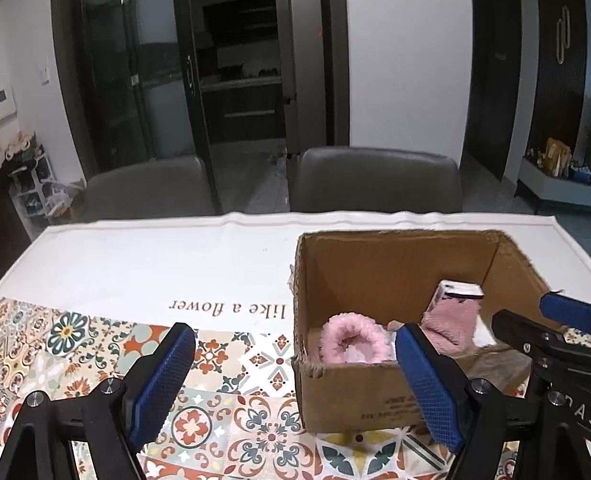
Depth to the spot at pixel 293,7, please. In centimeters, please. Spell it out. -> one hundred ten centimetres
How much is the distance from the spot at pixel 374,295 to the spot at pixel 293,7? In centimeters, please. Spell it out. -> one hundred forty-three centimetres
How much farther off is the spot at pixel 301,15 than the spot at pixel 147,395? In centimeters, please. Spell it out. -> one hundred three centimetres
